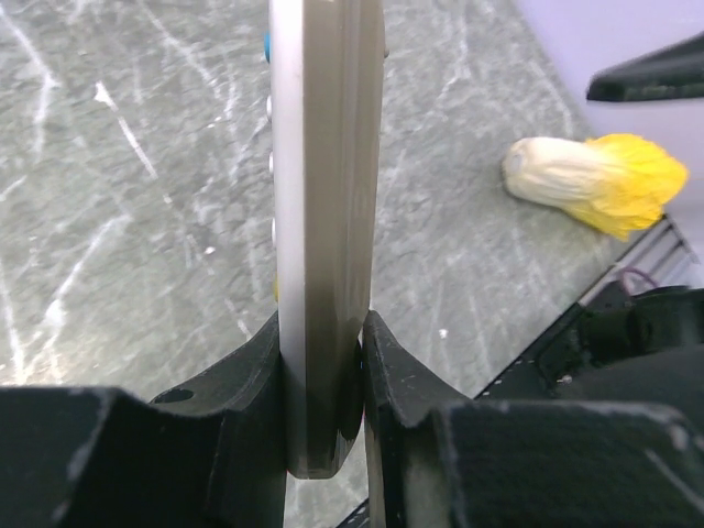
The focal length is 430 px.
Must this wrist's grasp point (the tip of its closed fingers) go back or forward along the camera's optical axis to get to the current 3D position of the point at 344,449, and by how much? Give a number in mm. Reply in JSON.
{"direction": "back", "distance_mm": 33}

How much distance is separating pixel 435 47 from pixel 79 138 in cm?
42.7

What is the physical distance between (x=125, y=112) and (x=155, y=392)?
239 mm

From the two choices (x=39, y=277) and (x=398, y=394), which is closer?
(x=398, y=394)

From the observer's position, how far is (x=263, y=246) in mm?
391

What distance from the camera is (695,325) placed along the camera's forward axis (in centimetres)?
39.5

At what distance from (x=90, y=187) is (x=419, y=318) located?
31.8cm

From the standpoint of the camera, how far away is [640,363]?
0.135 meters

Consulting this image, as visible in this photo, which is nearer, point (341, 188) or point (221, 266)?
point (341, 188)

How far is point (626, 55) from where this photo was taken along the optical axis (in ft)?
1.991

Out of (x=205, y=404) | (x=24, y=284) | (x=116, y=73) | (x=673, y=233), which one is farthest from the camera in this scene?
(x=673, y=233)

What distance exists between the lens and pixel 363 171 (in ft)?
0.308

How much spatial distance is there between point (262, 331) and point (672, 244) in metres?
0.750

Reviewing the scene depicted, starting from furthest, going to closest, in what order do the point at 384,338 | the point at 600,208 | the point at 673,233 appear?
the point at 673,233
the point at 600,208
the point at 384,338

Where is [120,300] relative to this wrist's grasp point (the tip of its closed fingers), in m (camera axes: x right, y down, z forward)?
(-0.173, 0.009, 0.184)

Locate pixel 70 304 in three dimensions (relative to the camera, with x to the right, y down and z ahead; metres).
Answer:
(-0.209, 0.028, 0.319)

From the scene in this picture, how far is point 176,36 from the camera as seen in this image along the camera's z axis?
409mm

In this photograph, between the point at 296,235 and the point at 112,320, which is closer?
the point at 296,235

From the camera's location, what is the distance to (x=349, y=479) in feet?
1.214

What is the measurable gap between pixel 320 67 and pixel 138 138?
13.94 inches

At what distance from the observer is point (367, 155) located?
0.309 ft

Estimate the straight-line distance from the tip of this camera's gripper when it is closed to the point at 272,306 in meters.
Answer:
0.241

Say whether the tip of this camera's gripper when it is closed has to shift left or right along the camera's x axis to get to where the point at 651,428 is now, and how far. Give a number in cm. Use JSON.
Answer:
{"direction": "right", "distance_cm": 3.0}

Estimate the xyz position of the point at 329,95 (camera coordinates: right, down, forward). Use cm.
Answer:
(-0.4, -3.1, 7.7)

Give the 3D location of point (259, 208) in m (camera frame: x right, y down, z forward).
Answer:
(-0.085, -0.054, 0.399)

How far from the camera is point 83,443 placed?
0.033 metres

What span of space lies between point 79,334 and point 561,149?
510 mm
